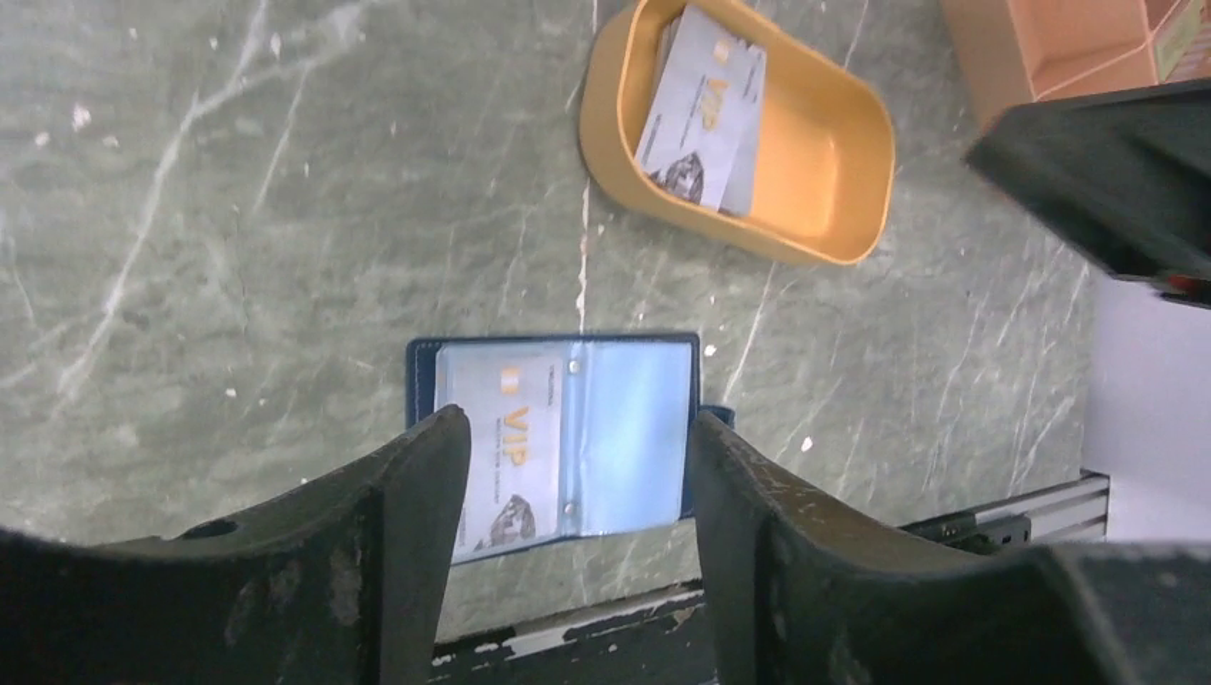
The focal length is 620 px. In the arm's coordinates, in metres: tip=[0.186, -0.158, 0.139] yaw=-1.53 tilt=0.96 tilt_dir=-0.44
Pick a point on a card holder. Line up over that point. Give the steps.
Card holder: pixel (577, 403)
Spot straight below the gripper: (415, 367)
Gap right in the picture ≈ 0.075 m
Gap up in the picture ≈ -0.020 m
Picture right, in the arm's axes = (cos(yaw), sin(yaw)) = (cos(-1.53), sin(-1.53)) = (0.041, -0.999)
Picture up, in the arm's axes = (-sin(yaw), cos(yaw)) = (0.999, 0.041)
Move = gap right × picture right + gap up × picture up = 0.075 × (0.041, -0.999) + (-0.020) × (0.999, 0.041) = (-0.017, -0.076) m
New position = tip + move = (0.186, -0.158) + (-0.017, -0.076) = (0.169, -0.234) m
Distance to move = √((-0.017)² + (-0.076)²) = 0.078 m
Lined up to begin with (within 0.02 m)? 0.078 ≥ 0.02, so no
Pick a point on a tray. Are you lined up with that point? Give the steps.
Tray: pixel (826, 153)
Spot straight below the gripper: (415, 367)
Gap right in the picture ≈ 0.252 m
Gap up in the picture ≈ 0.121 m
Picture right, in the arm's axes = (cos(yaw), sin(yaw)) = (cos(-1.53), sin(-1.53)) = (0.041, -0.999)
Picture up, in the arm's axes = (-sin(yaw), cos(yaw)) = (0.999, 0.041)
Move = gap right × picture right + gap up × picture up = 0.252 × (0.041, -0.999) + 0.121 × (0.999, 0.041) = (0.131, -0.247) m
New position = tip + move = (0.186, -0.158) + (0.131, -0.247) = (0.317, -0.405) m
Distance to move = √(0.131² + (-0.247)²) = 0.280 m
Lined up (within 0.02 m)? 0.280 ≥ 0.02, so no
